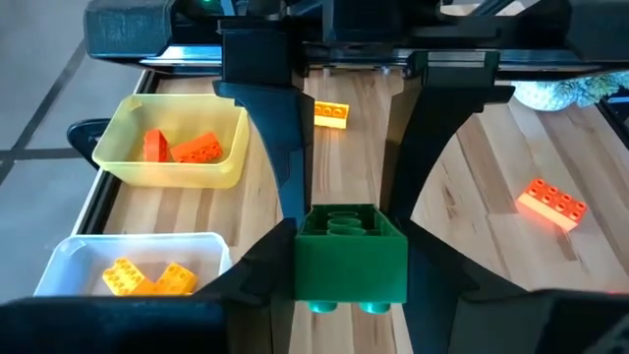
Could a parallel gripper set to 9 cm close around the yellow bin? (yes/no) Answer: No.
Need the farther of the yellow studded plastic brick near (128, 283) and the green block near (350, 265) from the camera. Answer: The yellow studded plastic brick.
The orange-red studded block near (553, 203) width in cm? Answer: Approximately 3.6 cm.
